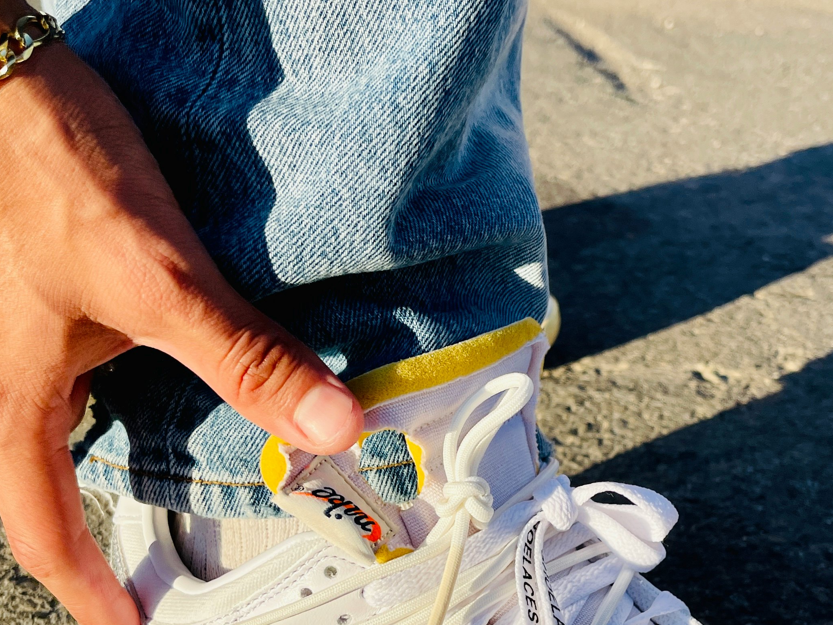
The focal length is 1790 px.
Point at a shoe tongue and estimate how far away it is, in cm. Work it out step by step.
Pixel: (405, 465)
Endpoints: (285, 510), (535, 403)
Size in the image = √((535 - 285)² + (510 - 403)²) = 272 px
Physical size ≈ 7.7 cm
Distance from the camera = focal length × physical size / size in the image = 1790 × 7.7 / 272 = 50.7 cm
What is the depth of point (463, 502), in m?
0.499
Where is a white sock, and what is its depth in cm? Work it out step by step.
Pixel: (225, 541)
Endpoints: (176, 546), (303, 529)
Size in the image = √((303 - 176)² + (546 - 529)²) = 128 px
Physical size ≈ 3.9 cm
Distance from the camera = focal length × physical size / size in the image = 1790 × 3.9 / 128 = 54.5 cm
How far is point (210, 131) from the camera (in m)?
0.480
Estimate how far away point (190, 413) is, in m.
0.514
